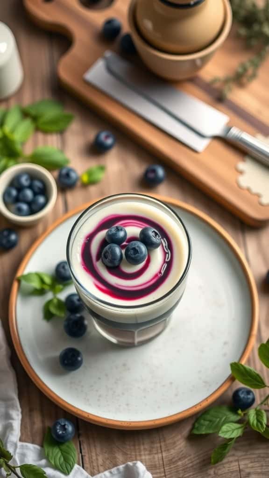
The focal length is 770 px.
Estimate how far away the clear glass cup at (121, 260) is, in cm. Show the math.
Opposite edges: (128, 194), (128, 345)
Actual size ≈ 10.4 cm
Size in pixels = 345 − 194 = 151 px
Depth = focal length × actual size / size in pixels = 770 × 10.4 / 151 = 53.0 cm
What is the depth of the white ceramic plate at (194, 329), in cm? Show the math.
Opposite edges: (7, 313), (259, 312)
Actual size ≈ 19.1 cm
Size in pixels = √((259 − 7)² + (313 − 312)²) = 252 px
Depth = focal length × actual size / size in pixels = 770 × 19.1 / 252 = 58.4 cm
